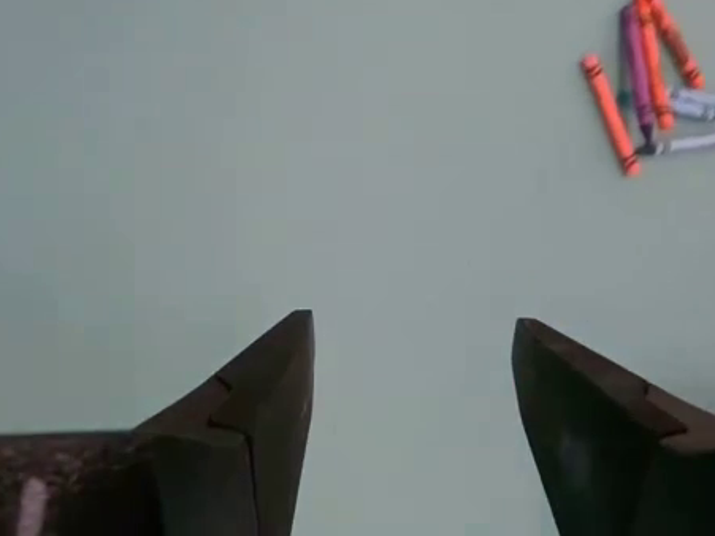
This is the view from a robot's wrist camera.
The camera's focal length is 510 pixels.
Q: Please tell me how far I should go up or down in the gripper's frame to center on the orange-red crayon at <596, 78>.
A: up: 4.6 cm
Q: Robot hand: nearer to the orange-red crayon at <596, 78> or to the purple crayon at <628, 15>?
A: the orange-red crayon
